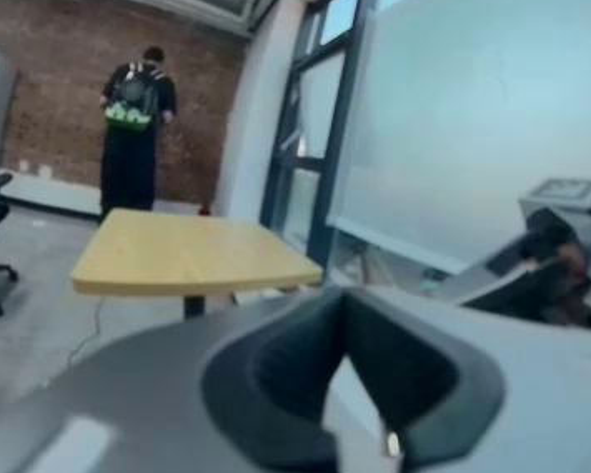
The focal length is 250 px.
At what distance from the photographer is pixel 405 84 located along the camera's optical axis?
107.2 cm

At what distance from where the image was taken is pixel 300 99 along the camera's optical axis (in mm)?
1866

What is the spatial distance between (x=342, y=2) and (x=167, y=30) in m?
1.96

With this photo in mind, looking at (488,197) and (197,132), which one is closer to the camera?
(488,197)

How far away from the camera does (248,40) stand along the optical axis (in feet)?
7.69

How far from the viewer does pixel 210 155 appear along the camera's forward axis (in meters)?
2.79

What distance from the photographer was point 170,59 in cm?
222.6

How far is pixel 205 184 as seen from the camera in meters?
2.90

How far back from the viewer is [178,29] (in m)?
2.09

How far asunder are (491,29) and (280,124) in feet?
5.73

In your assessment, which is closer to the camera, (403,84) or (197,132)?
(403,84)

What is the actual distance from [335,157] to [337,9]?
1.38m

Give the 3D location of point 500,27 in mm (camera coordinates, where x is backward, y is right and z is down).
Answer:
(-565, 827, -812)

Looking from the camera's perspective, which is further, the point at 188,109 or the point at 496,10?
the point at 188,109

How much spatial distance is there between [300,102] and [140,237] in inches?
66.15

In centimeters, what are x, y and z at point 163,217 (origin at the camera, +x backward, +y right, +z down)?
(-83.5, -44.5, -4.8)

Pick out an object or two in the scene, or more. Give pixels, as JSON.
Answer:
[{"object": "person", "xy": [132, 139]}]

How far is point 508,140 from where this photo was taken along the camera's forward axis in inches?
25.93
